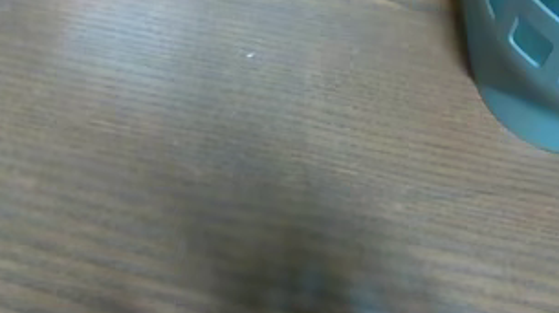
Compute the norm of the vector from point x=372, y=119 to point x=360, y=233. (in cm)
5.5 centimetres
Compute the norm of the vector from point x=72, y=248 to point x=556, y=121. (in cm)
19.7 centimetres
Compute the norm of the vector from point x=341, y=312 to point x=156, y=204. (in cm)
7.7 centimetres
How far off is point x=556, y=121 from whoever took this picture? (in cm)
24.6 centimetres
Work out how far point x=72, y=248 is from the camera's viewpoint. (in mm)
205 millimetres
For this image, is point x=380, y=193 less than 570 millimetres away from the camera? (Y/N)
Y
